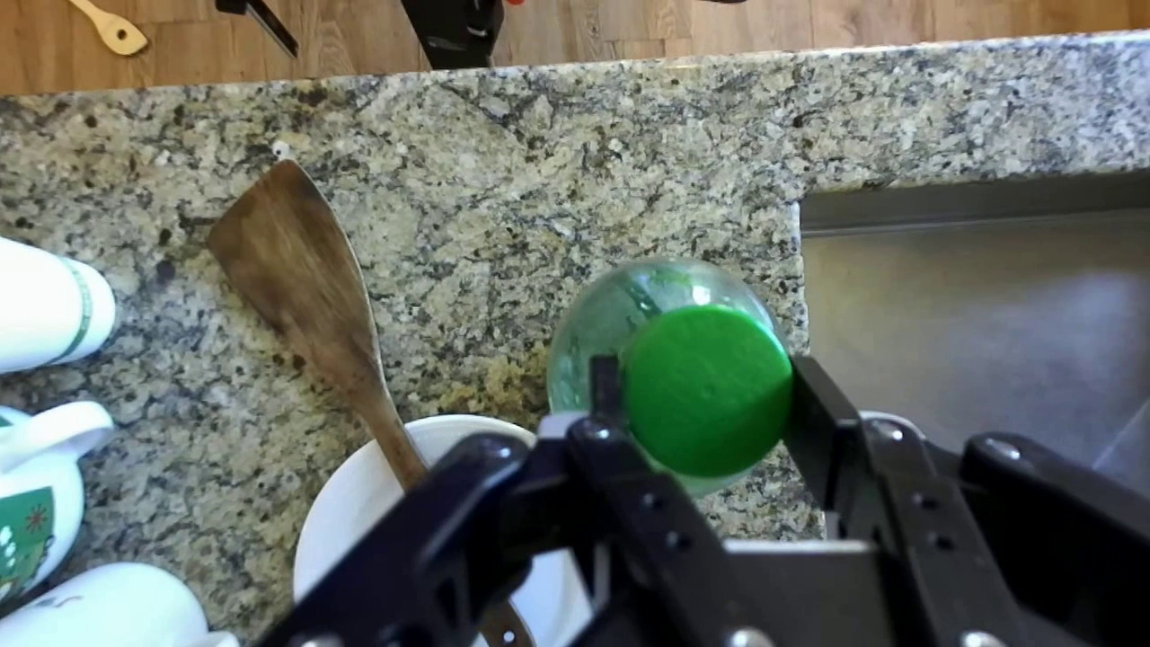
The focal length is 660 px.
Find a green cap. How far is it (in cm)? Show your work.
Location: (704, 356)
Opposite edges: (707, 305), (707, 476)
Span in the image = 476 − 305 = 171 px
True span ≈ 4.1 cm
Distance from the camera = focal length × true span ÷ span in the image = 660 × 4.1 ÷ 171 = 15.8 cm
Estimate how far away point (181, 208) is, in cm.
40.2
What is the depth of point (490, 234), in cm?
40.7
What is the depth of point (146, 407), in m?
0.397
